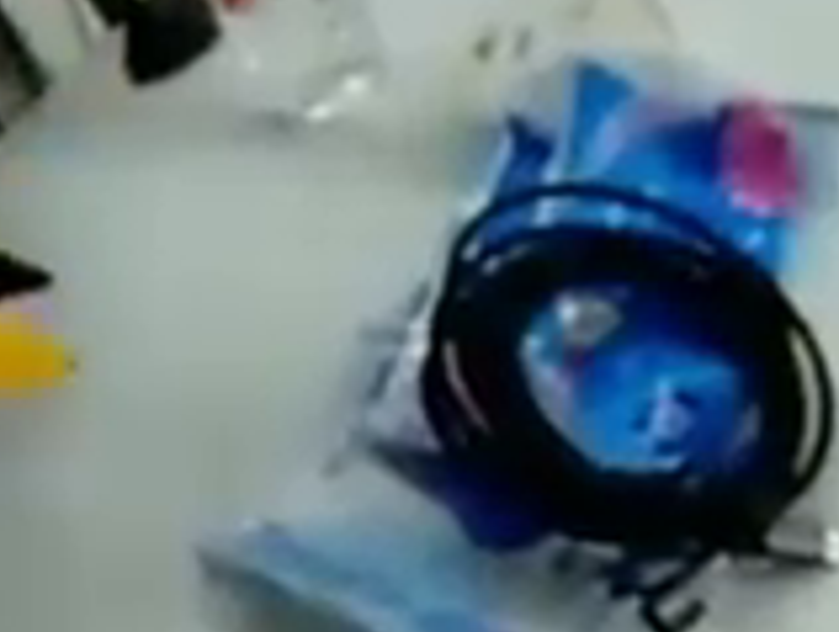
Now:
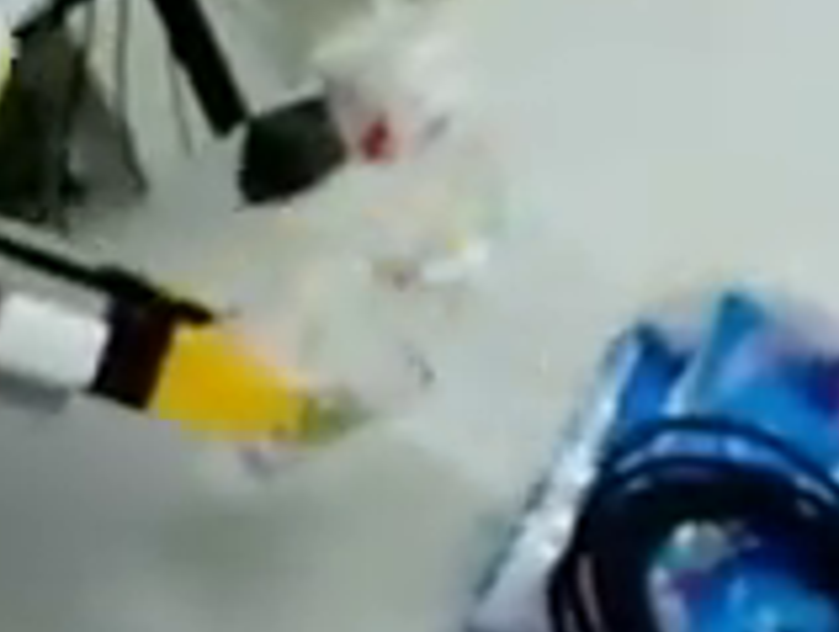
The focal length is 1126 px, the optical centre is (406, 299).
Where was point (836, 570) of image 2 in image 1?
[730, 329]
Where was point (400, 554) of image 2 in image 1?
[290, 378]
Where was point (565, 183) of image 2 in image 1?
[439, 8]
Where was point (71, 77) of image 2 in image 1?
out of view
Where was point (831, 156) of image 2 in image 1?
out of view
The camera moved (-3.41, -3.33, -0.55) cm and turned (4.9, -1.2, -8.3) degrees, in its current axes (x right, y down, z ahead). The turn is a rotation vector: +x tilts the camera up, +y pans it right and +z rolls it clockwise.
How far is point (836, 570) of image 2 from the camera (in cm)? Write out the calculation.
Match in image 1: (730, 329)
Lens distortion: too large to triangulate
Depth by eye ≈ 30.1 cm
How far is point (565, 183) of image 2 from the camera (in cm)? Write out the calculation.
Match in image 1: (439, 8)
Lens distortion: small
Without the rotation = (439, 8) rotated by (-4.9, 1.2, 8.3) degrees = (496, 117)
Parallax in x = 496 - 565 = -69 px
Pixels from centre = 496 - 406 = 90 px
Depth = (focal length · move right - pixels from centre · move ahead) / parallax = (1126 · (-3.41) - 90 · (-0.55)) / (-69) = (-3839.66 - (-49.5)) / (-69) = -3790.16 / (-69) = 54.9 cm
